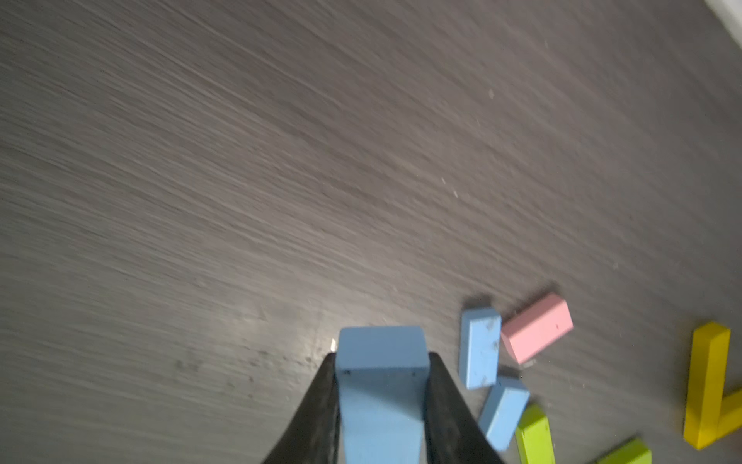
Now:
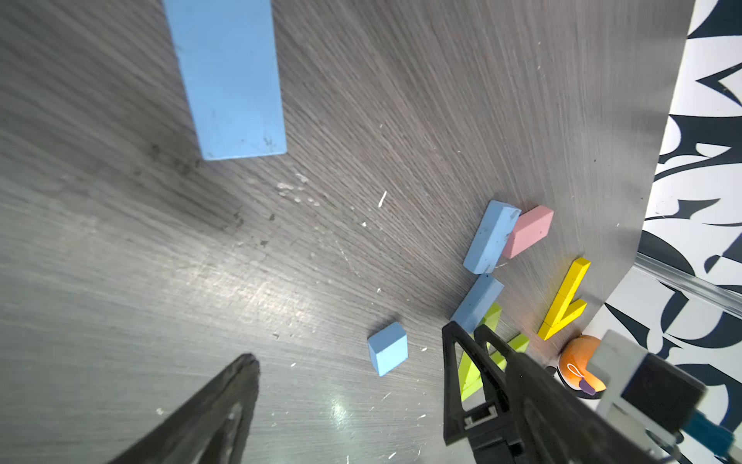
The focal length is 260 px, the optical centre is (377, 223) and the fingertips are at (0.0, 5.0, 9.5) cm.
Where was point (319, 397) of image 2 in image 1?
out of view
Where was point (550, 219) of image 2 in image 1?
[567, 307]
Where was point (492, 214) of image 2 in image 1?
[465, 327]
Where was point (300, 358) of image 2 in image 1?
out of view
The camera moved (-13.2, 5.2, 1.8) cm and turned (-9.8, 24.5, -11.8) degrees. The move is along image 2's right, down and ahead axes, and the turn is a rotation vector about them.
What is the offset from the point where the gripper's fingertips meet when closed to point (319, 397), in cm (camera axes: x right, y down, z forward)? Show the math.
In image 1: out of view, so can't triangulate
Depth by eye ≈ 20.2 cm
Right of the camera ≈ -4.5 cm
Down from the camera ≈ 12.7 cm
Offset = (right, down, depth) - fingertips = (-4.5, 12.7, 20.2) - (0.0, 5.0, 9.5) = (-4.5, 7.7, 10.7) cm
Between the fingers? no
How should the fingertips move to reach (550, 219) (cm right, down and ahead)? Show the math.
In image 1: (567, 307)
Lens distortion: small
With the camera's turn undone = (567, 307) rotated by (9.8, -24.5, 11.8) degrees = (415, 269)
Parallax in x = 415 - 550 = -135 px
Pixels from centre = 415 - 377 = 38 px
Depth = (focal length · move right - pixels from centre · move ahead) / parallax = (260 · (-13.2) - 38 · 1.8) / (-135) = (-3432 - 68.4) / (-135) = -3500.4 / (-135) = 25.9 cm
Right of the camera = (x - centre x) · depth / focal length = (550 - 377) · 25.9 / 260 = 17.2 cm
Down from the camera = (y - centre y) · depth / focal length = (219 - 223) · 25.9 / 260 = -0.4 cm
Offset = (right, down, depth) - fingertips = (17.2, -0.4, 25.9) - (0.0, 5.0, 9.5) = (17.2, -5.4, 16.4) cm
Between the fingers? no
